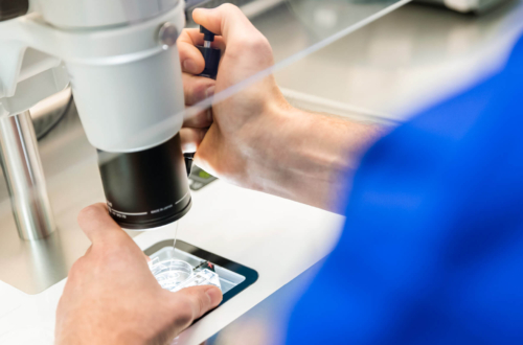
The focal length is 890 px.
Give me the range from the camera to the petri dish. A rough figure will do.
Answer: About 694 mm.
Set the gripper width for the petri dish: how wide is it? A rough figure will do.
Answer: About 32 mm.
